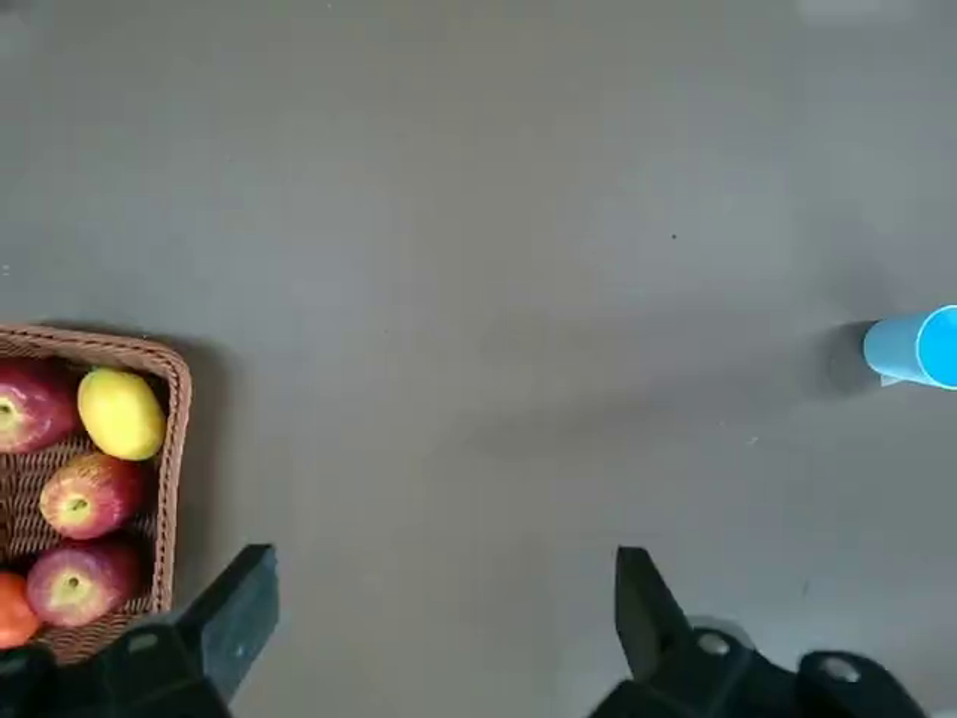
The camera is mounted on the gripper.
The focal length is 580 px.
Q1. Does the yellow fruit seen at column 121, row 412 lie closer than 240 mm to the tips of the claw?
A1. no

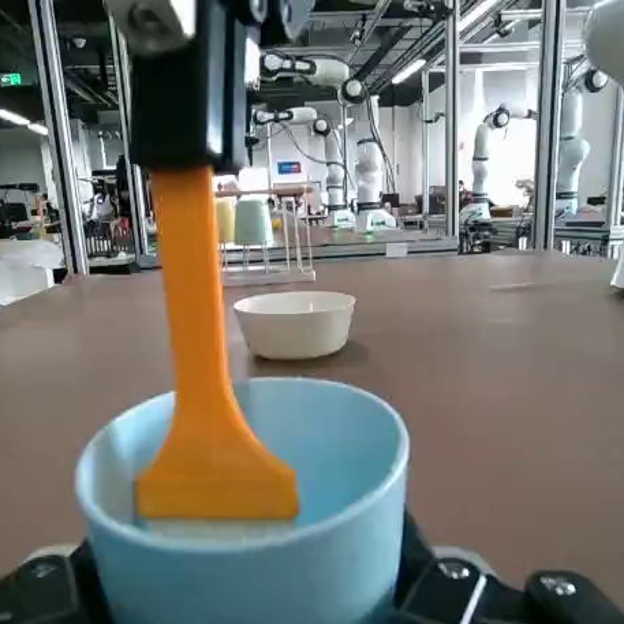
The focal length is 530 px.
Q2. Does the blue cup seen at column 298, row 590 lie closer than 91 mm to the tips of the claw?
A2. yes

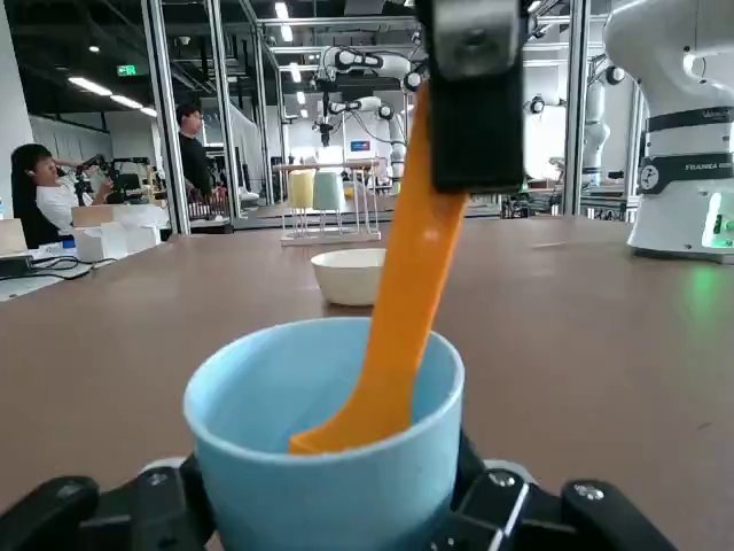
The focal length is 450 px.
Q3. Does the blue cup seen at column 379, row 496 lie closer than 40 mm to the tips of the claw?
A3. no

